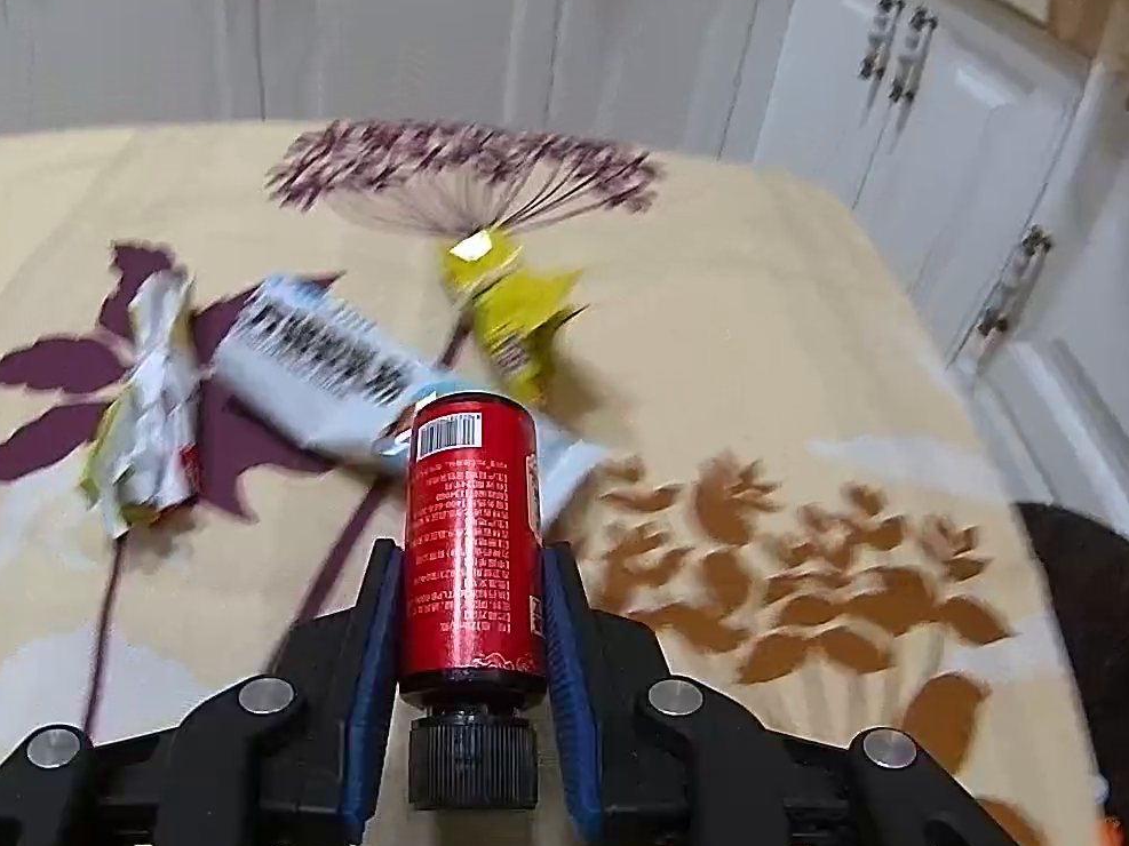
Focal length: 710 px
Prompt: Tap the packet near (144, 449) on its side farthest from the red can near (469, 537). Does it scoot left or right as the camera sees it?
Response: right

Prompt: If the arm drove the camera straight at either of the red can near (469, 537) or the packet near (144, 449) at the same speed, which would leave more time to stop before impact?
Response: the packet

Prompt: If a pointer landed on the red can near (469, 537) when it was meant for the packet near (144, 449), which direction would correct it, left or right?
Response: left

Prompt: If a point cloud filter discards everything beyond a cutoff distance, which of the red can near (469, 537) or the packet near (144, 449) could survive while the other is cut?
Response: the red can

